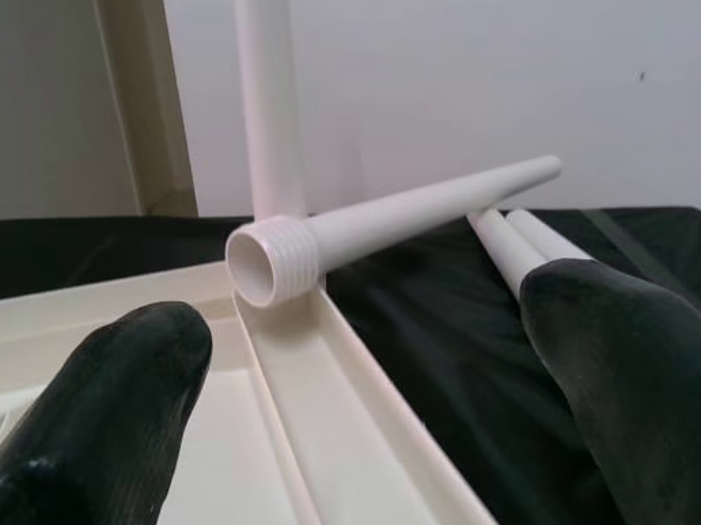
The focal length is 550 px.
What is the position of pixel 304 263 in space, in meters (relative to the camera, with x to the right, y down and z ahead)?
(-0.025, 0.001, 0.295)

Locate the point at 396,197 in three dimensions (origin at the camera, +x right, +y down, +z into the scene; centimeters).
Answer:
(3.0, -4.4, 37.4)

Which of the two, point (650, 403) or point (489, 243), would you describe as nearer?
point (650, 403)

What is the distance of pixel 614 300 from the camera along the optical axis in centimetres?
8.0

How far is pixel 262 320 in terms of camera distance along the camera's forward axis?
0.312m

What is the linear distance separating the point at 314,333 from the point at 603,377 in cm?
24.4

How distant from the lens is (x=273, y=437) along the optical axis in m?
0.249

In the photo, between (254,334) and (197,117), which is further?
(197,117)

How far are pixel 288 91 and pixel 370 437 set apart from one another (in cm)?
19.5

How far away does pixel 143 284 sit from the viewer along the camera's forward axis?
12.42 inches

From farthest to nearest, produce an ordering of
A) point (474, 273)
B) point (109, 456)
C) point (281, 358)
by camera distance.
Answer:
point (474, 273) > point (281, 358) > point (109, 456)

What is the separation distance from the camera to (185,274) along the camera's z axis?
0.321 m

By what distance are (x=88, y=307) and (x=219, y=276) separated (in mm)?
76

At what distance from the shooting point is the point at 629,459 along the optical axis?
75mm

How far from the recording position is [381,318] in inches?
14.00

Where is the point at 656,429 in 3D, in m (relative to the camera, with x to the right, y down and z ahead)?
(0.037, 0.020, 0.069)

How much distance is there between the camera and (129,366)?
2.83 inches

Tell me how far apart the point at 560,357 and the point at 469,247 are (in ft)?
1.221

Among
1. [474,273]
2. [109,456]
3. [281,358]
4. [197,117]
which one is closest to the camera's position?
[109,456]

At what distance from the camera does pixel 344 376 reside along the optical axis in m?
0.282

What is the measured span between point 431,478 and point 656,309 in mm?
150

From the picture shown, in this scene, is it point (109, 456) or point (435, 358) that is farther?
point (435, 358)

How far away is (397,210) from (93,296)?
0.195 metres
